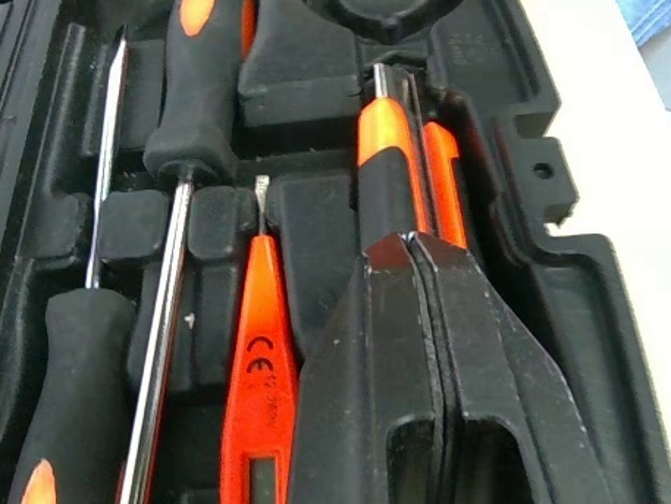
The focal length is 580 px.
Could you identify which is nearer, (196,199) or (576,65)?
(196,199)

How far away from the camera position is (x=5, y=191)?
0.146m

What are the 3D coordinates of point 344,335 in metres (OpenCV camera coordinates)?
(0.001, 0.010, 0.070)

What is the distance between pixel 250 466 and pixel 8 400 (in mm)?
55

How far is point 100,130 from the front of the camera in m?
0.169

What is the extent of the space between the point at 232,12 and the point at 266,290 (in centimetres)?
9.4

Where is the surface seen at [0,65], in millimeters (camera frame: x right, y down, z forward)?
(-97, -54, 168)

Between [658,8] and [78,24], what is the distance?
70.6 centimetres

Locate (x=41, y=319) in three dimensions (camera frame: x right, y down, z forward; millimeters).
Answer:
(-68, 16, 139)

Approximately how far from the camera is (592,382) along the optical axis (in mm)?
112

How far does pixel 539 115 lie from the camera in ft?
0.464

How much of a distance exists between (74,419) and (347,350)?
7.9 cm

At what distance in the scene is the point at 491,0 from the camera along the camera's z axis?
16.7 centimetres

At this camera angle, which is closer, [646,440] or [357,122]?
[646,440]

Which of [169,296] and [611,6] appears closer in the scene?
[169,296]

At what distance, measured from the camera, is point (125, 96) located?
17.5cm

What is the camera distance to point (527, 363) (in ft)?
0.215

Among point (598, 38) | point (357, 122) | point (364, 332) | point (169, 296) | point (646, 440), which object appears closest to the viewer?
point (364, 332)

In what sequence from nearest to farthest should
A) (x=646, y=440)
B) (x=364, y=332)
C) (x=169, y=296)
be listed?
1. (x=364, y=332)
2. (x=646, y=440)
3. (x=169, y=296)

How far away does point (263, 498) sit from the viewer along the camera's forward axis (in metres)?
0.112

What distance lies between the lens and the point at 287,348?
4.99 inches

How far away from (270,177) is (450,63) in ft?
0.194

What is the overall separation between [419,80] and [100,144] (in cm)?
9.3
